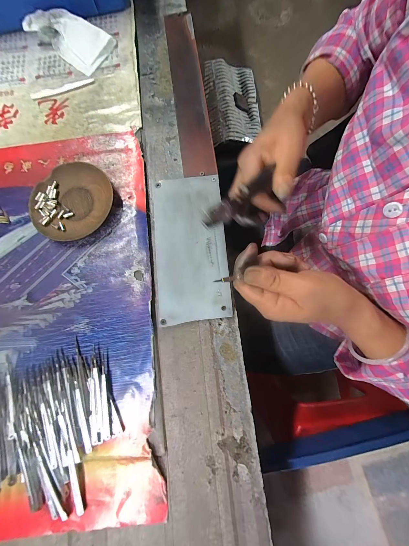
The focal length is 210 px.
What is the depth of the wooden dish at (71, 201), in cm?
29.4
